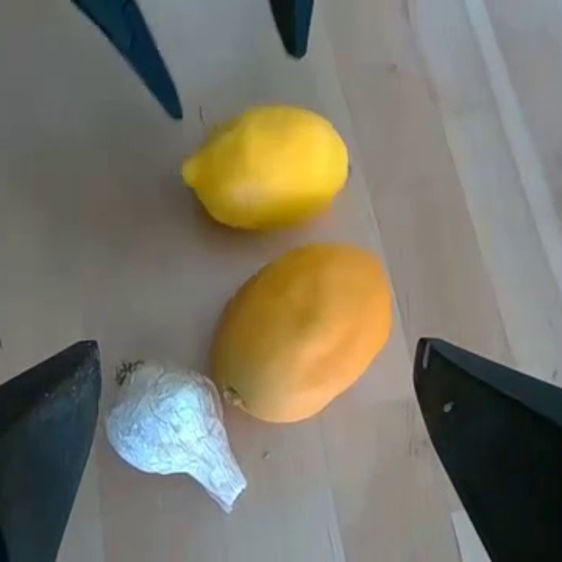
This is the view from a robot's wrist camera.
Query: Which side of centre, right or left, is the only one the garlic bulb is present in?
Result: Left
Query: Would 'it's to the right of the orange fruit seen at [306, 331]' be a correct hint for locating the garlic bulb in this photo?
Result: No
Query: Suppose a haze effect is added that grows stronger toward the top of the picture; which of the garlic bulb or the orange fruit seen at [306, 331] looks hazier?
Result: The orange fruit
